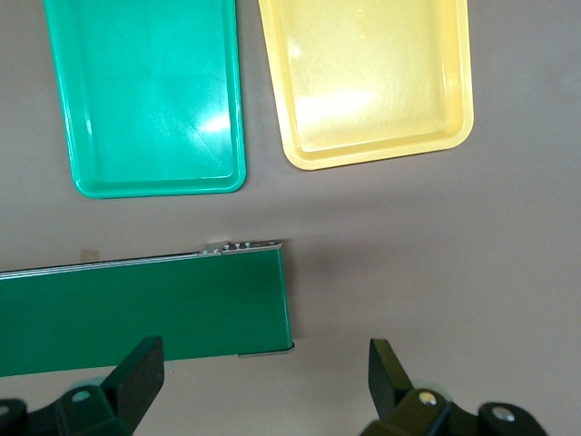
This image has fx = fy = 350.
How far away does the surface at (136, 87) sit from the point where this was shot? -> 505mm
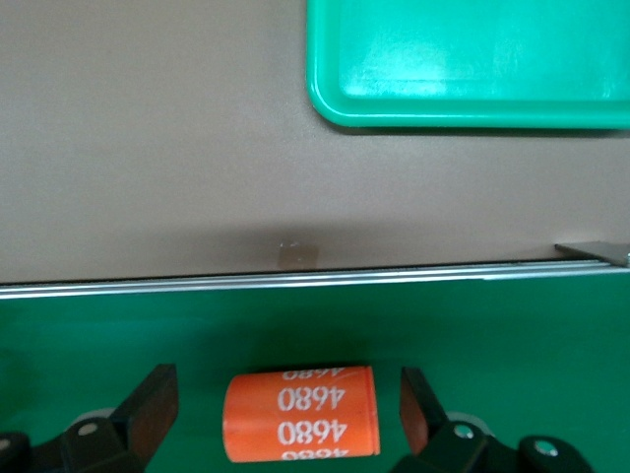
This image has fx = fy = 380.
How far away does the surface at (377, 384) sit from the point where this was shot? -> 229mm
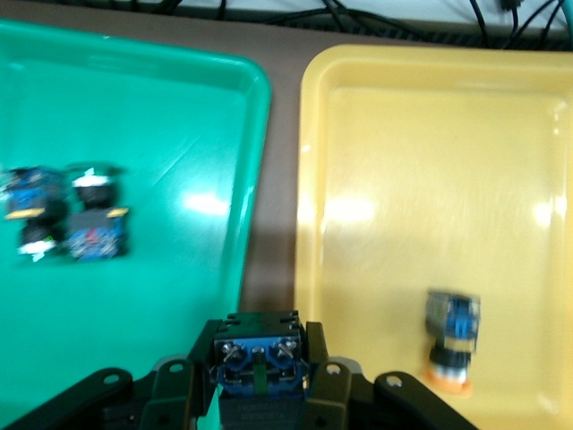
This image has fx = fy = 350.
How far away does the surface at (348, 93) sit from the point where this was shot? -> 307mm
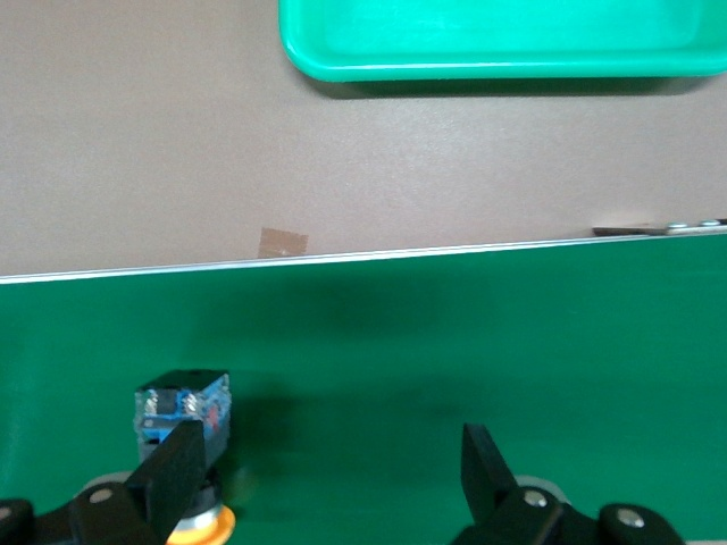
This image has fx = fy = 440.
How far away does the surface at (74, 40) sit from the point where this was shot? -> 266mm
